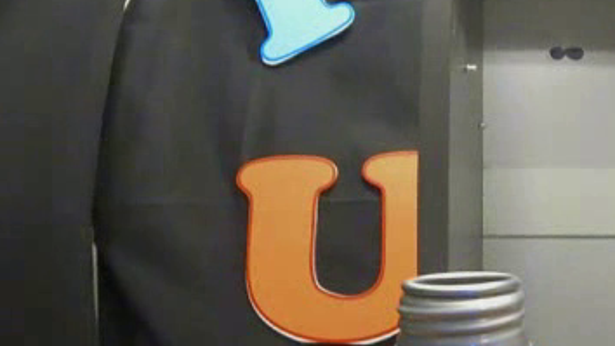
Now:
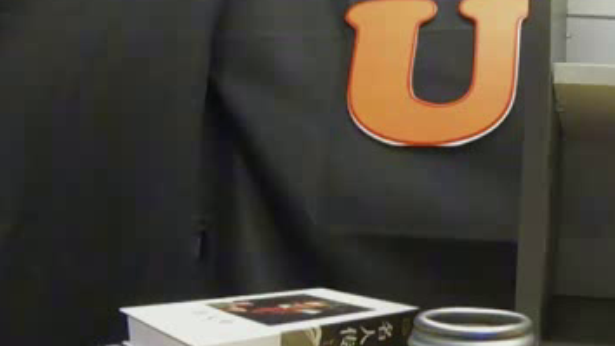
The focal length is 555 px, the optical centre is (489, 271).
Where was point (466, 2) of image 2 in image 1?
[371, 164]
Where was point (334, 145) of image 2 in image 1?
[238, 340]
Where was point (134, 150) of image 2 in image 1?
out of view
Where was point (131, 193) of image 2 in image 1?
out of view
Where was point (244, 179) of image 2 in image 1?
out of view
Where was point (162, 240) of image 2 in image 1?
out of view
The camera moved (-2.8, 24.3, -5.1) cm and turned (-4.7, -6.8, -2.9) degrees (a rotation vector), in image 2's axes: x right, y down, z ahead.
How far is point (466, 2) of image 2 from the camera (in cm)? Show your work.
Match in image 1: (371, 164)
Lens distortion: too large to triangulate
Depth by eye ≈ 77.2 cm
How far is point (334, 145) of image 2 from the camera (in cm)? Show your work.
Match in image 1: (238, 340)
Lens distortion: too large to triangulate
Depth by eye ≈ 79.9 cm
